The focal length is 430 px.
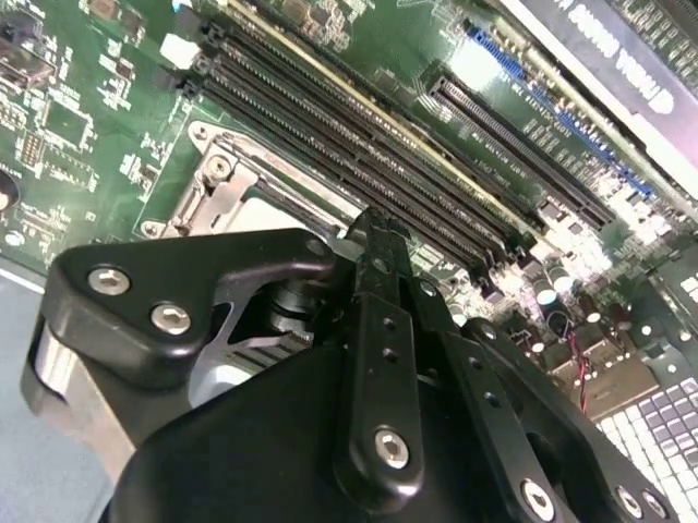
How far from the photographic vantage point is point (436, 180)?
166 mm

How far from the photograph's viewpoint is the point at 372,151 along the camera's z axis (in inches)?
6.46

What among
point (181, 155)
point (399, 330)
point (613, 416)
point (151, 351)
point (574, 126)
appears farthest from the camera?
point (613, 416)

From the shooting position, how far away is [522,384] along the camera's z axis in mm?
100

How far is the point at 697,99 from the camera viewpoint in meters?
0.080

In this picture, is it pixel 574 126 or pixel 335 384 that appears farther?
pixel 574 126

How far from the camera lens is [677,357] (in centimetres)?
18.0

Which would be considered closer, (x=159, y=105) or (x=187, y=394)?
(x=187, y=394)

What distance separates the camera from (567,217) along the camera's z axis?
0.567 feet

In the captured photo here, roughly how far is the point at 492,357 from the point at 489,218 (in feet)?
0.267

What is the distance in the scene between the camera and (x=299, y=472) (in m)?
0.060

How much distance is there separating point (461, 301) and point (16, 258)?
0.717ft

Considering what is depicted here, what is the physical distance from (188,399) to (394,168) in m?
0.123

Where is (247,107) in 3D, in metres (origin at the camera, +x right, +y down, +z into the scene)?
(-0.036, -0.054, 0.154)

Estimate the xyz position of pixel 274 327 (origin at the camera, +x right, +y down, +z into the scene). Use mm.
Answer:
(-18, 17, 106)

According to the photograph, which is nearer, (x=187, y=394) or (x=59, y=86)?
(x=187, y=394)

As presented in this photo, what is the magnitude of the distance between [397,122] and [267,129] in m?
0.048

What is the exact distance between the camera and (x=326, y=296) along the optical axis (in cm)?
11.0

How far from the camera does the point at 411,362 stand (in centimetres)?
8.3

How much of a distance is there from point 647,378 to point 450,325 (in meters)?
0.133

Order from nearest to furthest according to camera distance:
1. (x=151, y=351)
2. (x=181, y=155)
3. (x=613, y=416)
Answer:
(x=151, y=351)
(x=181, y=155)
(x=613, y=416)

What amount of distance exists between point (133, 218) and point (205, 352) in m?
0.126

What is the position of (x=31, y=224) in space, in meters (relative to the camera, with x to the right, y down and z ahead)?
(-0.146, -0.016, 0.198)
